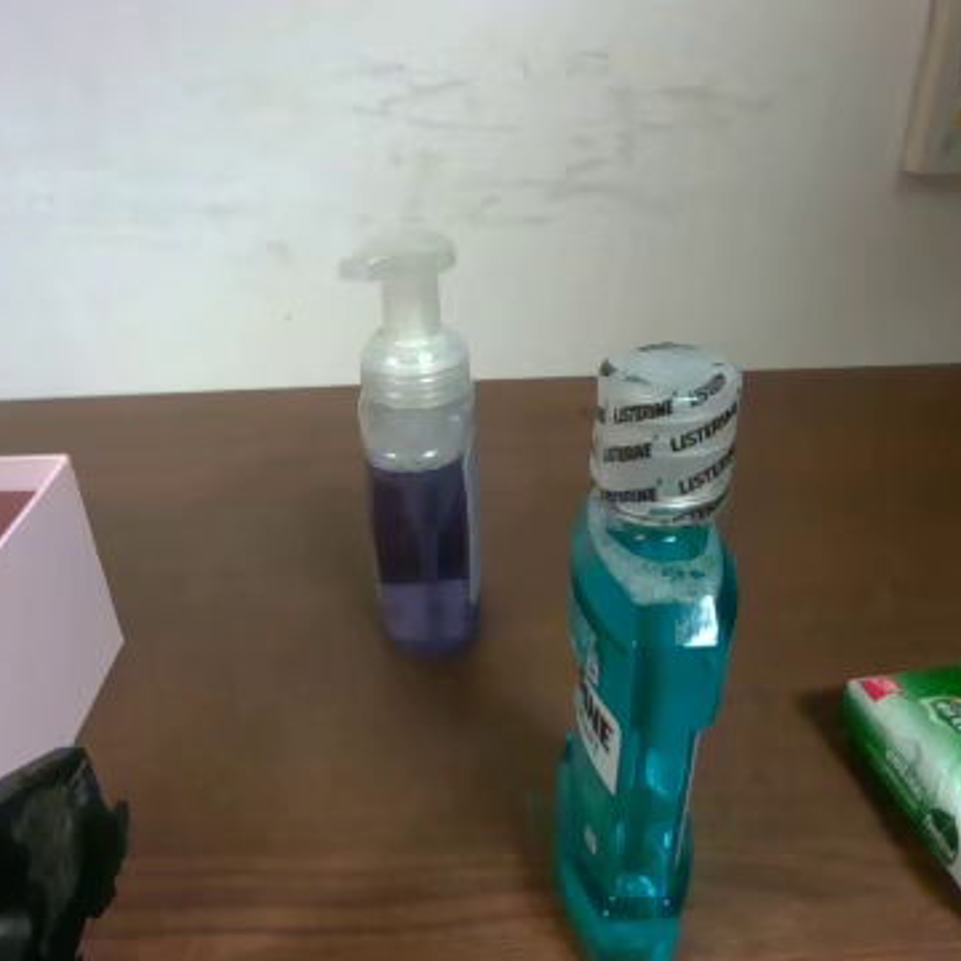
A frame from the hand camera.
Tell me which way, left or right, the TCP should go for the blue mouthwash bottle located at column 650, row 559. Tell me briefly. Pretty sure it's right.
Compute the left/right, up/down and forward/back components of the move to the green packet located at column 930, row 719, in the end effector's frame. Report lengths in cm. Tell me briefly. Move 14.0cm to the right, 12.5cm down and 16.2cm forward.
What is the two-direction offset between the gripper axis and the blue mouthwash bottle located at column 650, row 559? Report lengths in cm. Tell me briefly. You'd move 2.9cm to the right and 2.4cm down.
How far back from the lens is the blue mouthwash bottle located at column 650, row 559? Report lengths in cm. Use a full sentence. The blue mouthwash bottle located at column 650, row 559 sits about 19.0cm away.
